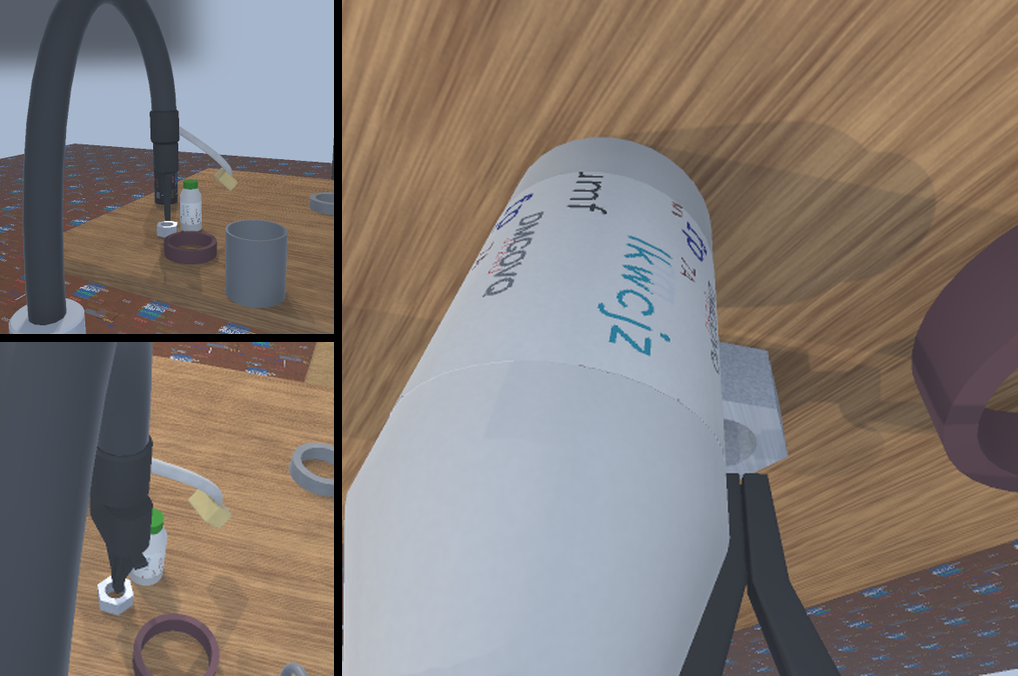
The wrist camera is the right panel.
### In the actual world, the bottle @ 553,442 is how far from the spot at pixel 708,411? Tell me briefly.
2.2 cm or so.

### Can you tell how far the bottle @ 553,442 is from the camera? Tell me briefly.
Looks like 4.3 cm.

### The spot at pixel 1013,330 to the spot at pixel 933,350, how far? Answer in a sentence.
They're about 2.4 cm apart.

